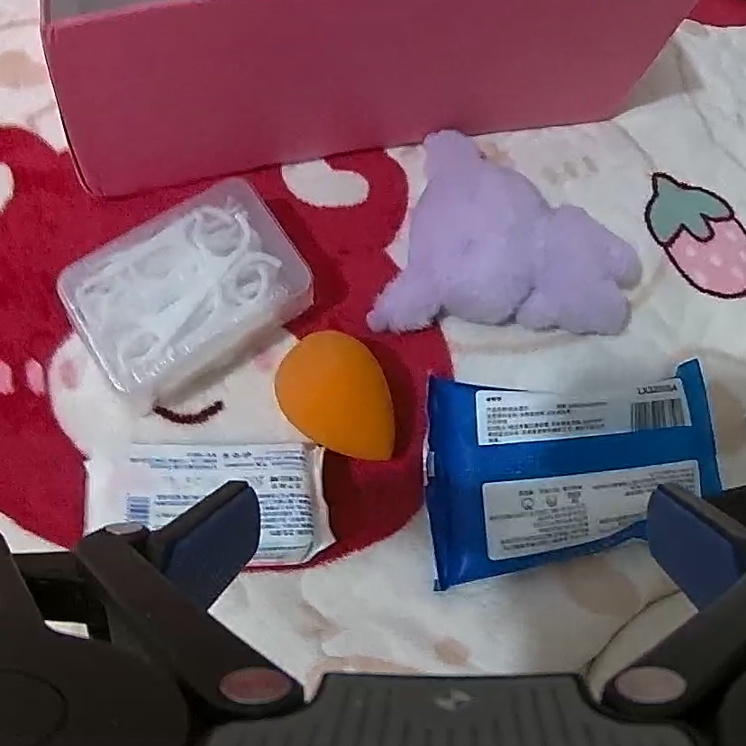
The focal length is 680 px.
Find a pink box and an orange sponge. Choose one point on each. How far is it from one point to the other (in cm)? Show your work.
Pink box: at (242, 3), depth: about 18.7 cm
Orange sponge: at (332, 393), depth: about 23.0 cm
Difference in the image plane: about 12.7 cm
Depth difference = 23.0 - 18.7 = 4.3 cm
Total distance = sqrt(difference in the image plane^2 + depth difference^2) = sqrt(12.7^2 + 4.3^2) = 13.4 cm
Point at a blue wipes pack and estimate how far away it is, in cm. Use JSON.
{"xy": [532, 478], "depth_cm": 24.7}
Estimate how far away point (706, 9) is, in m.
0.428
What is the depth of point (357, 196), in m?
0.297
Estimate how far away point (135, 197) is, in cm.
26.3
